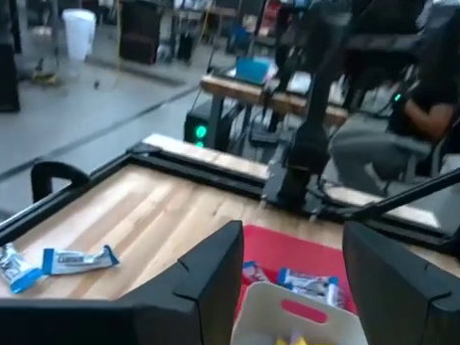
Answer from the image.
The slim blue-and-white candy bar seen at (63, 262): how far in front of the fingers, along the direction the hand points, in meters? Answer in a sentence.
In the pointing direction, the distance still to close between the jaws and the slim blue-and-white candy bar seen at (63, 262) is 0.257 meters.

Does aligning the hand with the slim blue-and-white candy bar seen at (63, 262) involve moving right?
no

